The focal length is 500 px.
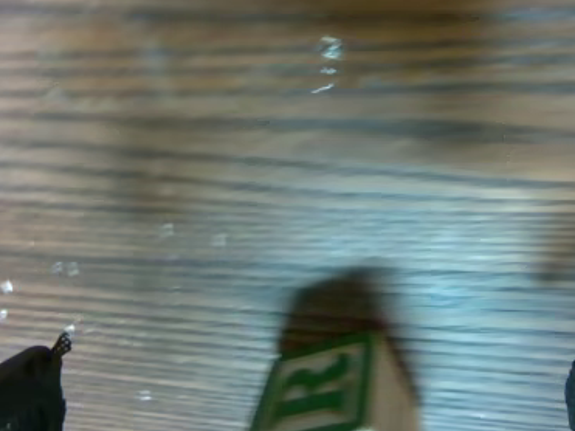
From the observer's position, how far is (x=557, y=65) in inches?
3.41

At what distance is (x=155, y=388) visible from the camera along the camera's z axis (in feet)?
0.485

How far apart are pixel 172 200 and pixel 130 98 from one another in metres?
0.024

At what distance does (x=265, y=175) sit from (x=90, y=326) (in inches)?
2.75

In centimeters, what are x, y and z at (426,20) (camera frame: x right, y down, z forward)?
(2.5, -3.5, 8.8)

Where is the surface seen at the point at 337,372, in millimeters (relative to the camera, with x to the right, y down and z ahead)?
(12, 36, 116)

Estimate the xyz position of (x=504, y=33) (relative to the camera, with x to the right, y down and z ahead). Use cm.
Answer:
(3.9, -3.3, 8.6)

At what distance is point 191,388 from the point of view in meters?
0.145

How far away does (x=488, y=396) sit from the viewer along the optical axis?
0.124 m

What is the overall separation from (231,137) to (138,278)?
0.155 feet

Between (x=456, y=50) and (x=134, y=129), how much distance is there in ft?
0.226

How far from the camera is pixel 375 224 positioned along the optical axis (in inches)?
4.28

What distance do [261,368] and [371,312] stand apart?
0.036 m

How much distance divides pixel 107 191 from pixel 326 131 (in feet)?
0.177

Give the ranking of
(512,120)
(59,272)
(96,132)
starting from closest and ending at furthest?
(512,120)
(96,132)
(59,272)

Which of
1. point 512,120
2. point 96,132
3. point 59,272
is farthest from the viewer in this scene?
point 59,272

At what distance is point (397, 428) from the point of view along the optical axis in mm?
111

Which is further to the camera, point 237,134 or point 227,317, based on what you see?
point 227,317

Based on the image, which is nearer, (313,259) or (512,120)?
(512,120)

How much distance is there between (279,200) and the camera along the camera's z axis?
111mm

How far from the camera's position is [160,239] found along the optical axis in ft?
0.404

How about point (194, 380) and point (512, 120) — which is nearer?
point (512, 120)

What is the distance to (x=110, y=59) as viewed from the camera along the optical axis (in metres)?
0.105
